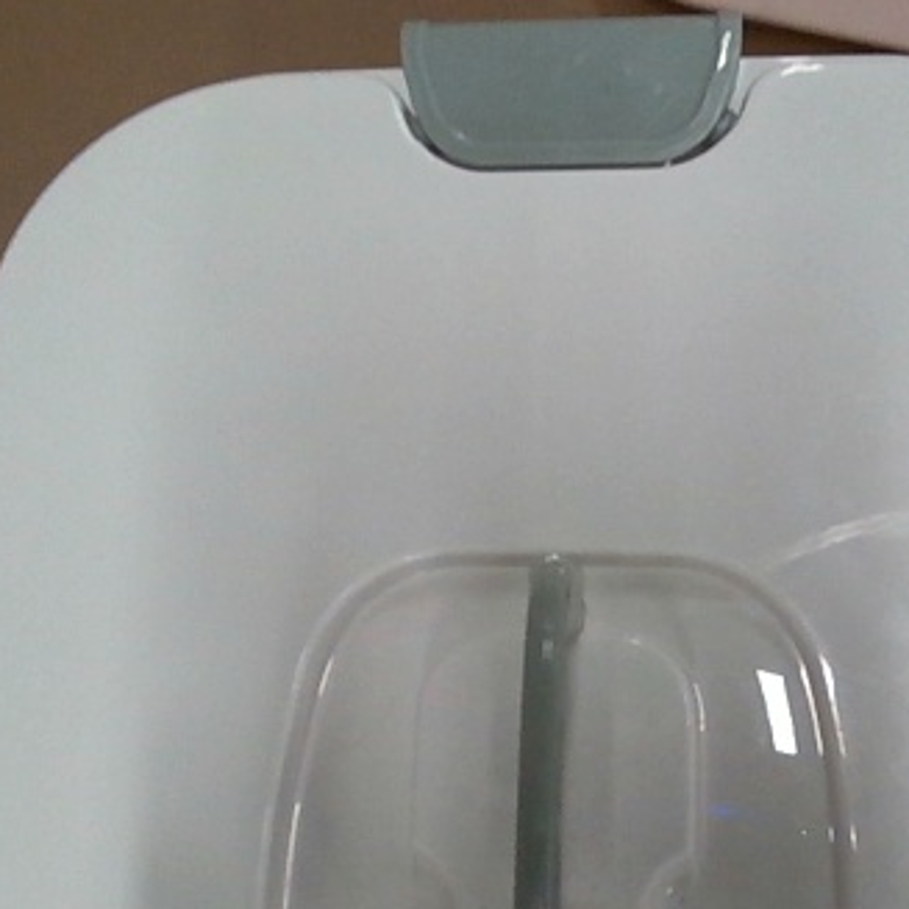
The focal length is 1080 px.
10 mm: is the grey clip wider than that?

Yes.

What's the z-distance of the grey clip from the camera (mm)?

195

I need the length of the grey clip. (in mm)

58

